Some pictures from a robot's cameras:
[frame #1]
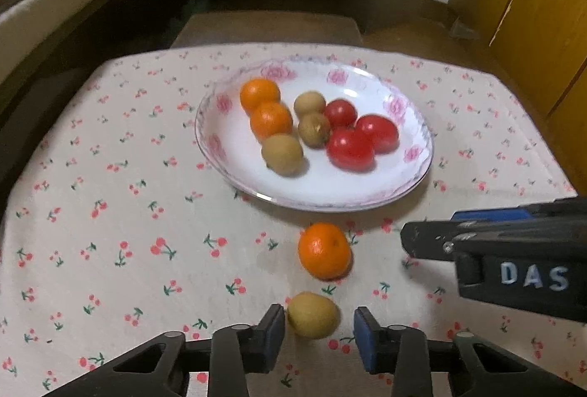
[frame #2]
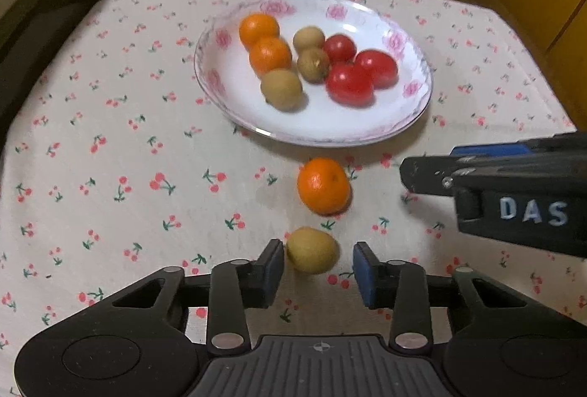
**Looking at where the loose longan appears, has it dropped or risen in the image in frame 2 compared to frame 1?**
risen

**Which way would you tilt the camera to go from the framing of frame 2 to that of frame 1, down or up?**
up

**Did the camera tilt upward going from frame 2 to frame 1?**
yes

